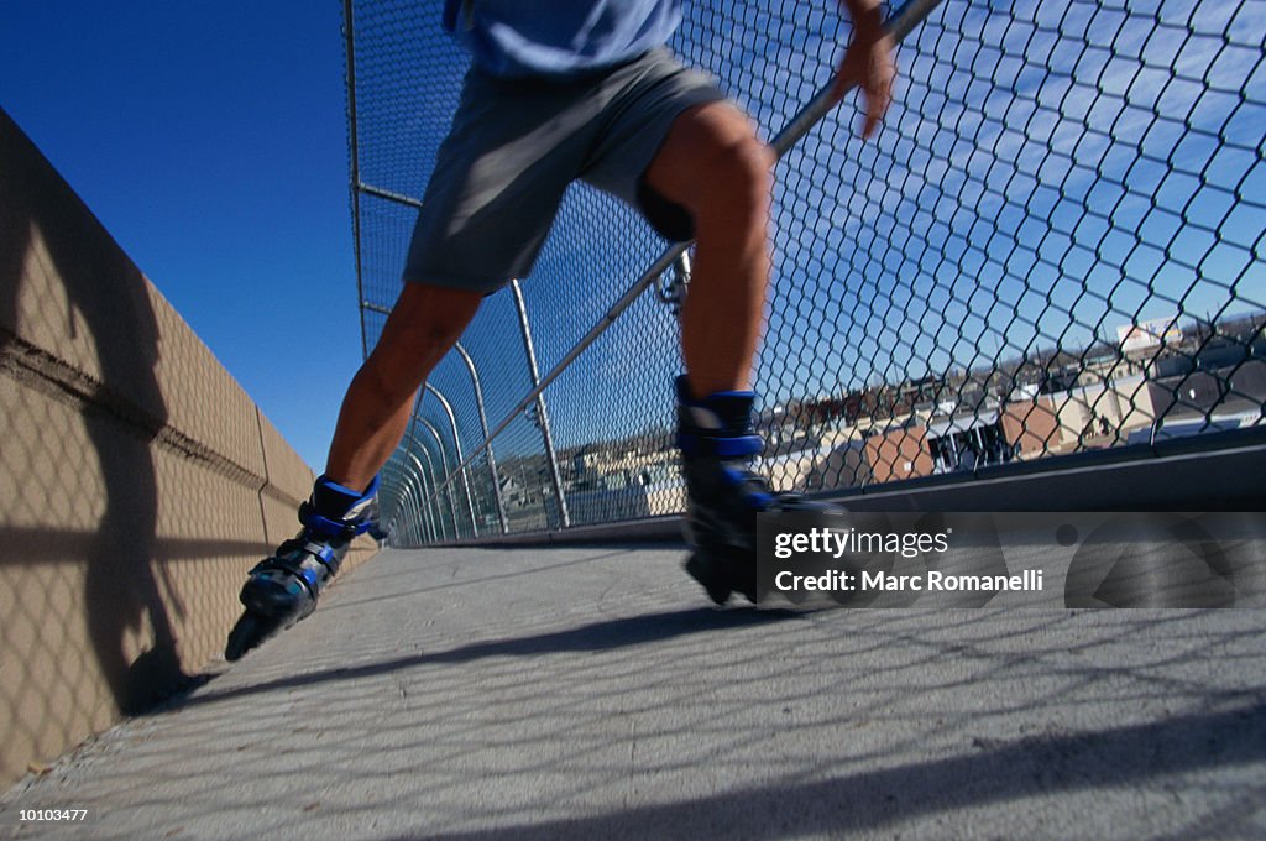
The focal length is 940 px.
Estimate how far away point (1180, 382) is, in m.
1.649
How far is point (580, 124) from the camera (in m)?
1.641
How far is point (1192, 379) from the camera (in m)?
1.639
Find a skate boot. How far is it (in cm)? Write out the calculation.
Position in the image: (723, 490)
Opposite edges: (716, 395), (728, 596)
Size in the image = sqrt((728 - 716)^2 + (596 - 395)^2) = 201 px
Real size: about 31.6 cm
Depth = focal length * real size / size in the image = 940 * 31.6 / 201 = 147.8 cm
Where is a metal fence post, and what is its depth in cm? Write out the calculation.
Position in the image: (540, 405)
Opposite edges: (516, 280), (566, 526)
Size in the image = sqrt((566 - 516)^2 + (526 - 280)^2) = 251 px
Real size: about 131.6 cm
Depth = focal length * real size / size in the image = 940 * 131.6 / 251 = 492.8 cm
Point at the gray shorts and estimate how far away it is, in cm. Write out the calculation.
Position in the image: (540, 165)
Opposite edges: (409, 249), (697, 71)
Size in the image = sqrt((697 - 409)^2 + (249 - 71)^2) = 339 px
Real size: about 59.7 cm
Depth = focal length * real size / size in the image = 940 * 59.7 / 339 = 165.5 cm
